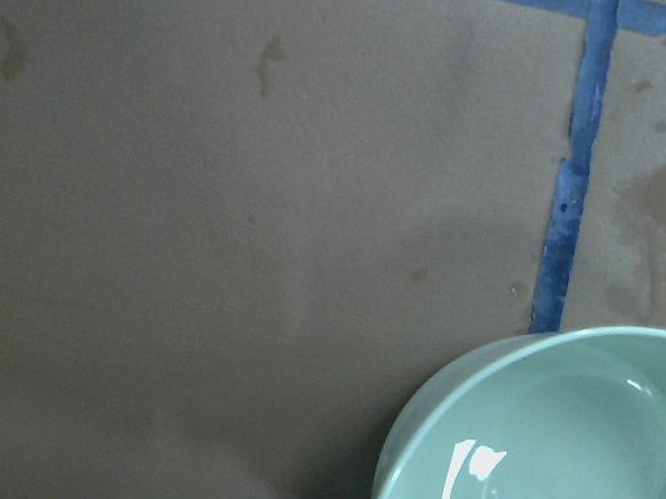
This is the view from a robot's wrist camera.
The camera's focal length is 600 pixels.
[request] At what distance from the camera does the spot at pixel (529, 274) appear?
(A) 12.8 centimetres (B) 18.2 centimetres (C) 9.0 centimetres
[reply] (B) 18.2 centimetres
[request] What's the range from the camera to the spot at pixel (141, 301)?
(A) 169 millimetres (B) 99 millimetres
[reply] (A) 169 millimetres
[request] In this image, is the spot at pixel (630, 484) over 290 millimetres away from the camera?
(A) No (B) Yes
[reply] (A) No
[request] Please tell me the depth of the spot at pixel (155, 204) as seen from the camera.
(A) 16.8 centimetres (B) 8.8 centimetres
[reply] (A) 16.8 centimetres
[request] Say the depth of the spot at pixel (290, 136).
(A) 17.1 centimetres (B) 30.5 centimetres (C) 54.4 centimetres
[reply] (A) 17.1 centimetres
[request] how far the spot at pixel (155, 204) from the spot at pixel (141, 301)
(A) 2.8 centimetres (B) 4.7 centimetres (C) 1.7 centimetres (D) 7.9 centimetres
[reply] (A) 2.8 centimetres
